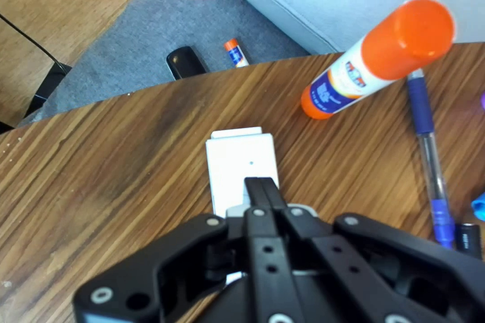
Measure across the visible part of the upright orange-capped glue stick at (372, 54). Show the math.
Physical size ≈ 2.6 cm
Opposite edges: (362, 38), (390, 83)
Size in the image = √((390 - 362)² + (83 - 38)²) = 53 px
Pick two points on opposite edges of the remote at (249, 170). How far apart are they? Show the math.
Physical size ≈ 4.4 cm
Opposite edges: (209, 175), (276, 167)
Size in the image = √((276 - 209)² + (175 - 167)²) = 67 px
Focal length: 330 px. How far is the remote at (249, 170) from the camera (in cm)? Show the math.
Distance from the camera = focal length · physical size / size in the image = 330 · 4.4 / 67 = 21.7 cm
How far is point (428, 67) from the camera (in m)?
0.24
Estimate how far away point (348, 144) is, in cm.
23.1
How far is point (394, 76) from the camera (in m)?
0.15
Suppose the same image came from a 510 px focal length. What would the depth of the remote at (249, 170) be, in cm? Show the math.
Distance from the camera = focal length · physical size / size in the image = 510 · 4.4 / 67 = 33.5 cm
